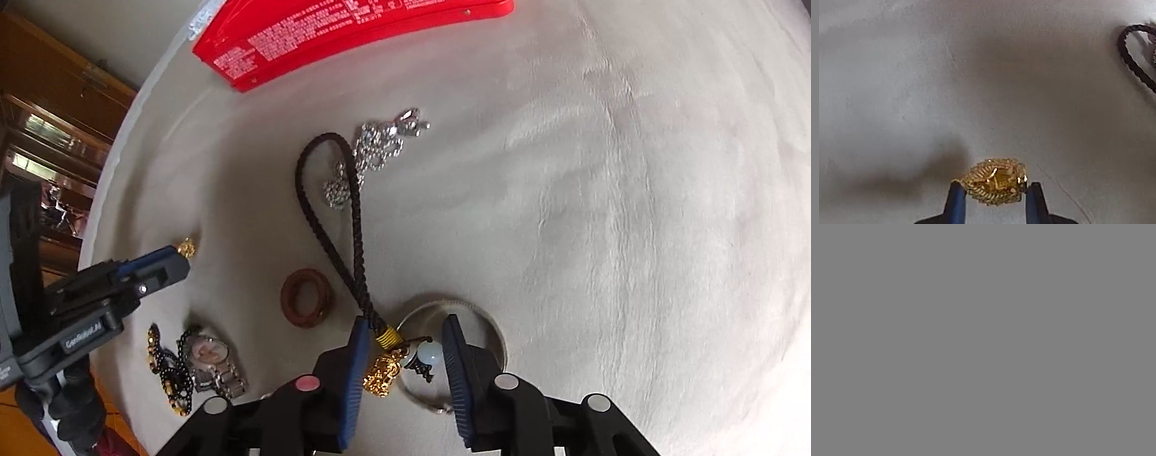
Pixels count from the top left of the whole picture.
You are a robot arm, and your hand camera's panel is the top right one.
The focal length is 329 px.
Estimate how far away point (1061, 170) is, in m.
0.15
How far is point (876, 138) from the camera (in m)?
0.14
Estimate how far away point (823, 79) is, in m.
0.14
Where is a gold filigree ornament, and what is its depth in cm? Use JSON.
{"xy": [997, 181], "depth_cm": 12.8}
